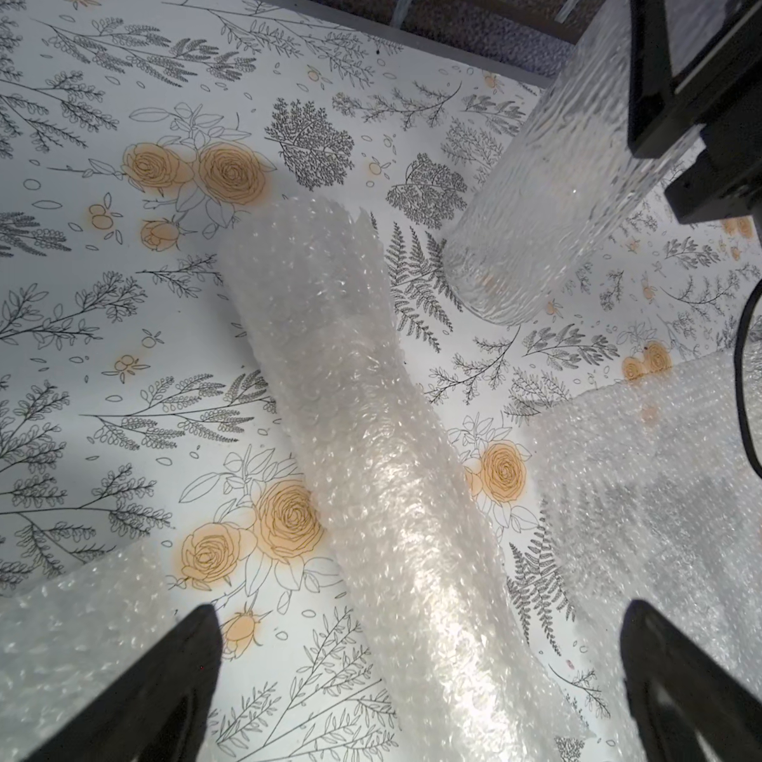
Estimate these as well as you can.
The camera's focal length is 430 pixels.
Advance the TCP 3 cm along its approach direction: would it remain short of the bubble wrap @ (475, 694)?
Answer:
yes
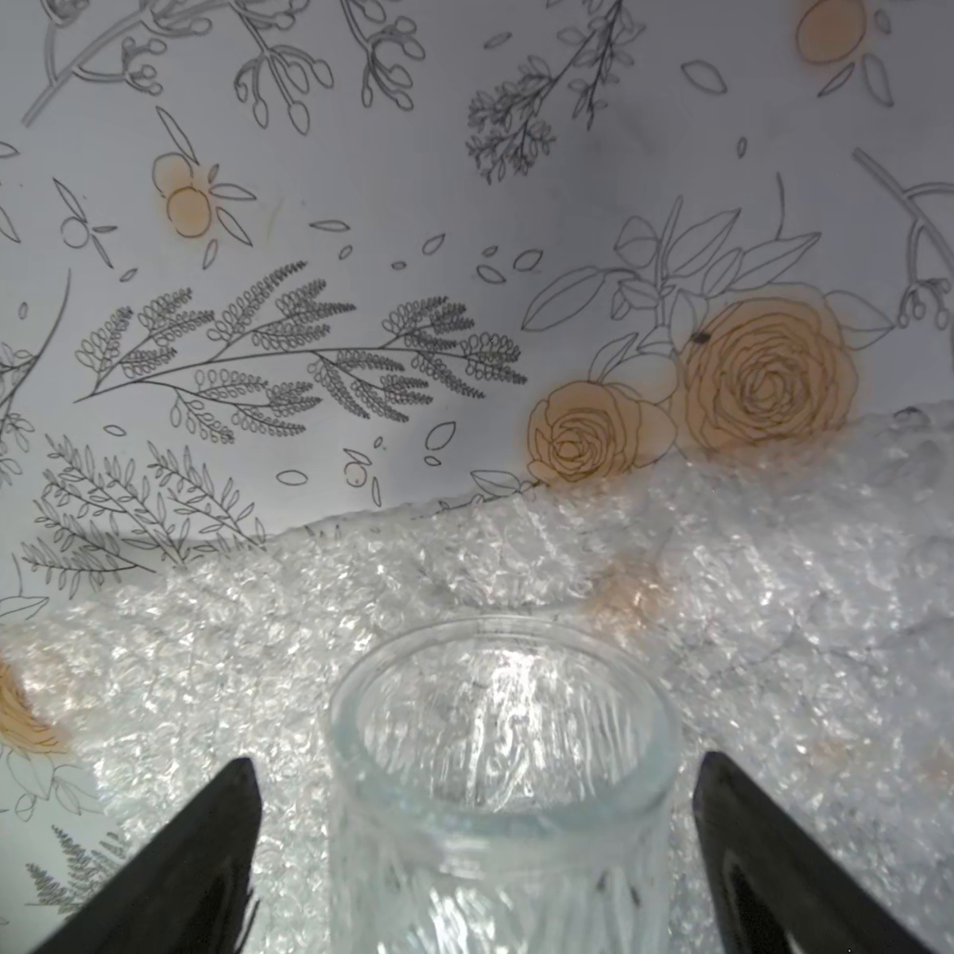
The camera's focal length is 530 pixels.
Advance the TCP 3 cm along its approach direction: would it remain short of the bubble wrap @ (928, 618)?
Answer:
yes
